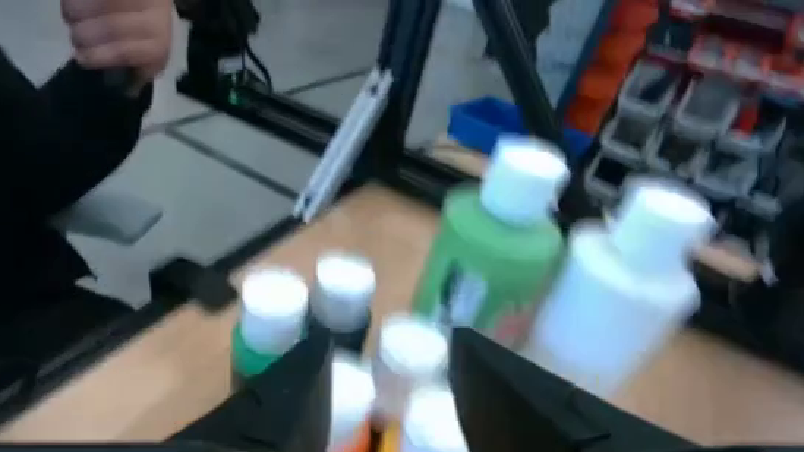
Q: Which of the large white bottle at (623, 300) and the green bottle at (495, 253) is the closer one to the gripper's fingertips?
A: green bottle
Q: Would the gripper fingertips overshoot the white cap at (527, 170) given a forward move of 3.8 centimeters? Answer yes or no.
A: no
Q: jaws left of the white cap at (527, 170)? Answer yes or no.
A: yes
